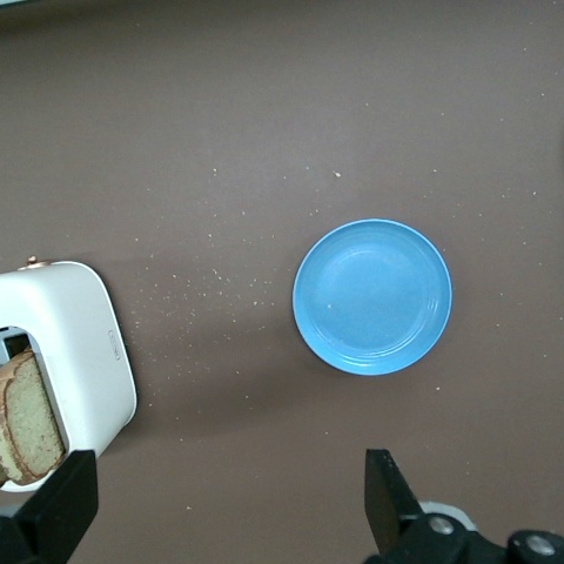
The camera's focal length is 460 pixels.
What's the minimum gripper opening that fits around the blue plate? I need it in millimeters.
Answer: 198
